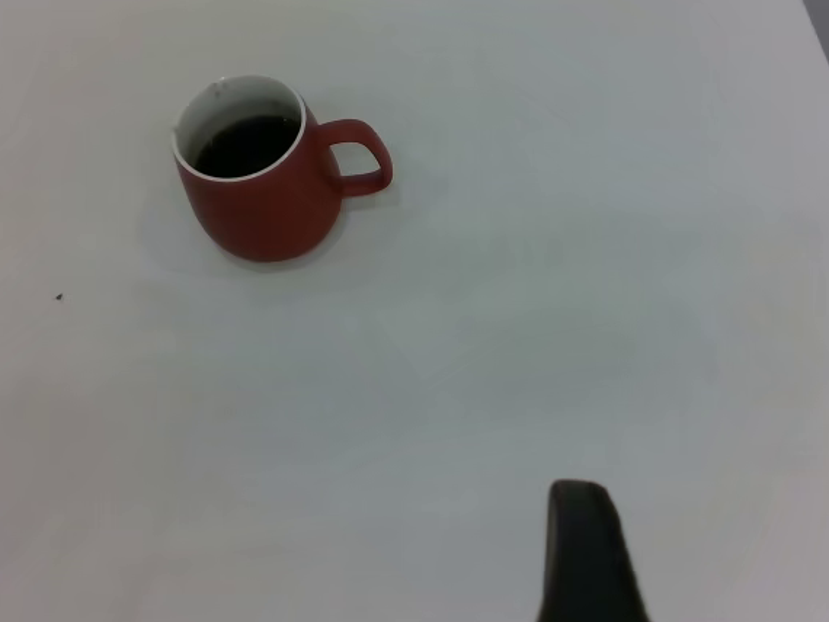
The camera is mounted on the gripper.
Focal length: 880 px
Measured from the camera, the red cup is 527 millimetres away.
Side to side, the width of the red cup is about 116 millimetres.
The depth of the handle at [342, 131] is 553 millimetres.
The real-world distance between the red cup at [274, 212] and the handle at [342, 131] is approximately 71 millimetres.
